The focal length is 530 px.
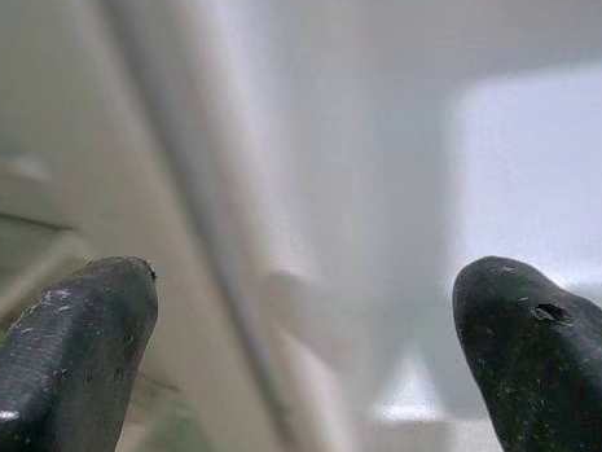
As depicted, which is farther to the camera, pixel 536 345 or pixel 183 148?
pixel 183 148

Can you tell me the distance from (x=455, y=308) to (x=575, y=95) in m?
0.126

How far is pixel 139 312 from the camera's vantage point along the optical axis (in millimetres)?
90

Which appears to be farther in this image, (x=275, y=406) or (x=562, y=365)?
(x=275, y=406)

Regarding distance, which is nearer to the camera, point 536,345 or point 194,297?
point 536,345

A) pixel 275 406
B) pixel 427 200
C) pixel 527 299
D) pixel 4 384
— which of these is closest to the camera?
pixel 4 384

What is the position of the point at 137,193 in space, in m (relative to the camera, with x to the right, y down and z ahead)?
(-0.082, -0.016, 0.258)

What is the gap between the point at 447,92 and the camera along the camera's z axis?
0.635 feet

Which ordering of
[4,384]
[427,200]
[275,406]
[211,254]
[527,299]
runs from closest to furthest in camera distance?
[4,384] → [527,299] → [427,200] → [211,254] → [275,406]

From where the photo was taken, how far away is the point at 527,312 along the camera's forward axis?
0.252 ft

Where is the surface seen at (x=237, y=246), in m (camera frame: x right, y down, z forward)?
(-0.032, 0.011, 0.259)

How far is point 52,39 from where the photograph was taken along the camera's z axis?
205 mm

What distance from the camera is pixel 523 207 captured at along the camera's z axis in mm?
224

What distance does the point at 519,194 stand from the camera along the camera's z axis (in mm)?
221

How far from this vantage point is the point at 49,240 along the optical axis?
1.074 feet

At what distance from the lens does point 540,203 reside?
222mm

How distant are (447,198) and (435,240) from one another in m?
0.022

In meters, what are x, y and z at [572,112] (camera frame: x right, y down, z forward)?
(0.099, -0.041, 0.195)

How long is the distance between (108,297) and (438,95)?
0.502ft

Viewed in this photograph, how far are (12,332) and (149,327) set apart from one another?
0.116ft

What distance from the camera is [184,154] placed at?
0.227 metres

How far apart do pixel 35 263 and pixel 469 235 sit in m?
0.252

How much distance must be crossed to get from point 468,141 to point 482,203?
0.105 ft
